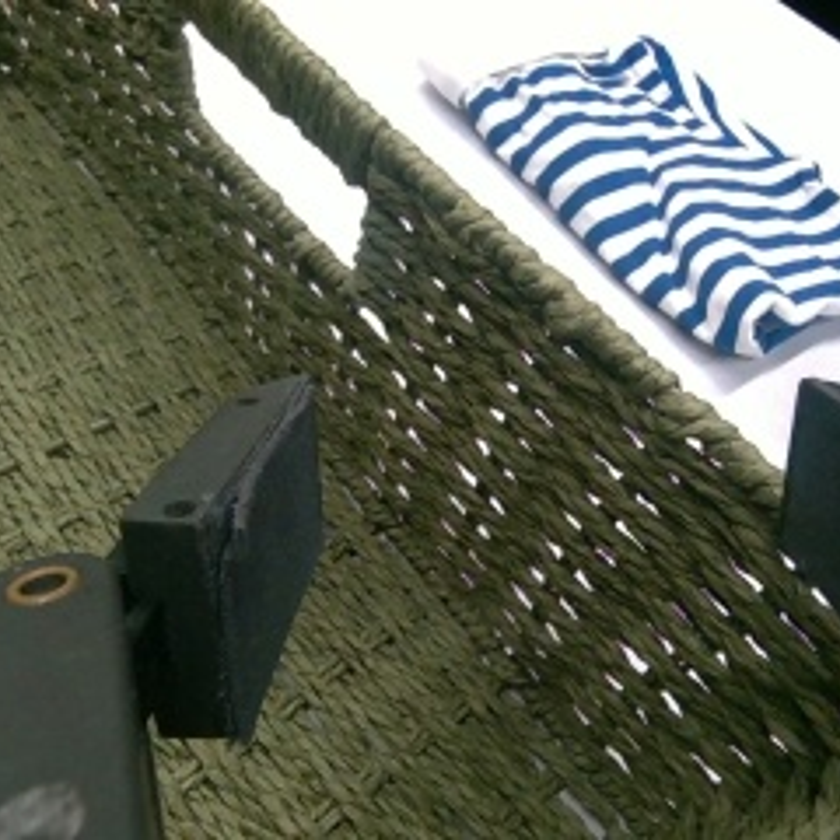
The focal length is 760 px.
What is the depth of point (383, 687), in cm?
19.9
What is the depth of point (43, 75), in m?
0.28
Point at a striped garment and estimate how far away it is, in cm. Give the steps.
Location: (708, 218)
Edges: (518, 68), (836, 314)
Size in the image = √((836 − 518)² + (314 − 68)²) = 402 px
Physical size ≈ 18.8 cm
Depth = focal length × physical size / size in the image = 760 × 18.8 / 402 = 35.5 cm
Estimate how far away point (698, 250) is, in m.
0.32
